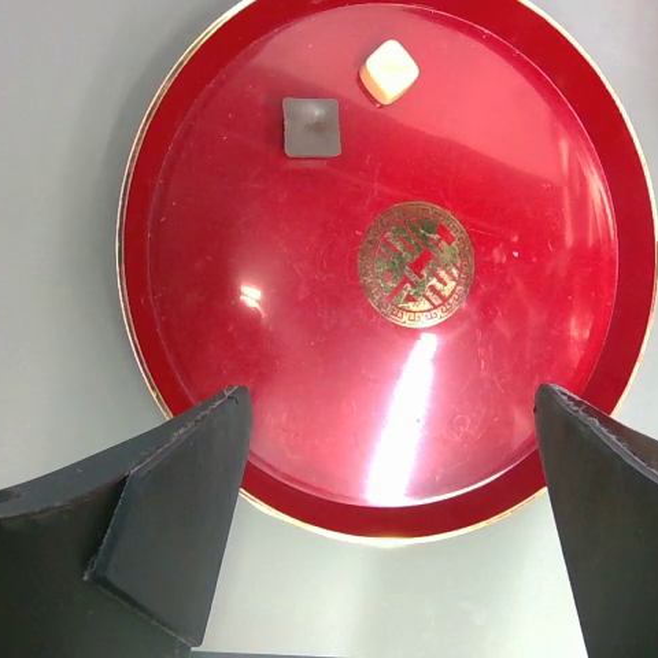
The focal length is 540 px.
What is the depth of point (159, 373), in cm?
25.2
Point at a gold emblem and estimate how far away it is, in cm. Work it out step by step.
Position in the image: (416, 263)
Edges: (416, 202), (416, 326)
Apparent size = 326 - 202 = 124 px
Real size ≈ 7.0 cm
Distance = focal length * real size / apparent size = 540 * 7.0 / 124 = 30.5 cm
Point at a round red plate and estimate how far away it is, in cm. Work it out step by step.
Position in the image: (391, 288)
Edges: (121, 268), (655, 268)
Apparent size = 655 - 121 = 534 px
Real size ≈ 30.0 cm
Distance = focal length * real size / apparent size = 540 * 30.0 / 534 = 30.3 cm
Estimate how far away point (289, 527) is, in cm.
29.5
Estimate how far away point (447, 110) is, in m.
0.301
